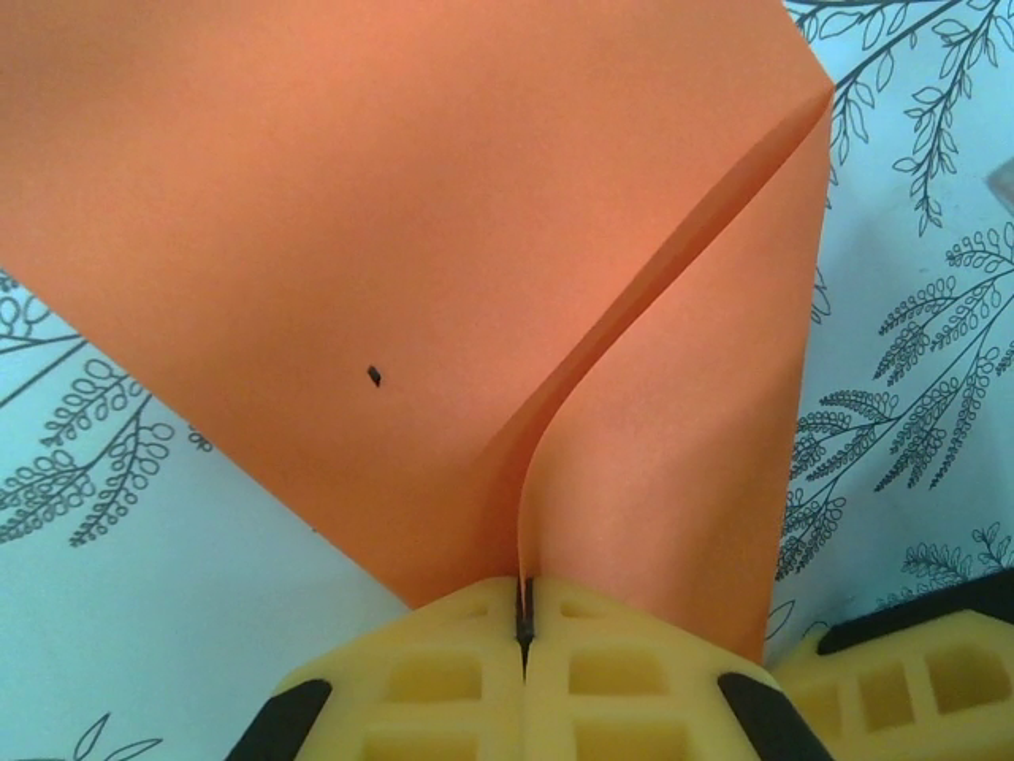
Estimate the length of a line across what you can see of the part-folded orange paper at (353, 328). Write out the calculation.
True size ≈ 10.1 cm
Endpoints: (80, 328), (807, 328)
Size in the image = 807 - 80 = 727 px
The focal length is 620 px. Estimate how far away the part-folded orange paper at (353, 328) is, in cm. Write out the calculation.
Depth = focal length × true size / size in the image = 620 × 10.1 / 727 = 8.6 cm
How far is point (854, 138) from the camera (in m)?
0.097
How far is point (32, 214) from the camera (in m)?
0.066
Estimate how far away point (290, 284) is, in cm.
7.5
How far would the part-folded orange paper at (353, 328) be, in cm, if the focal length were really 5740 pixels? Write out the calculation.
Depth = focal length × true size / size in the image = 5740 × 10.1 / 727 = 79.7 cm
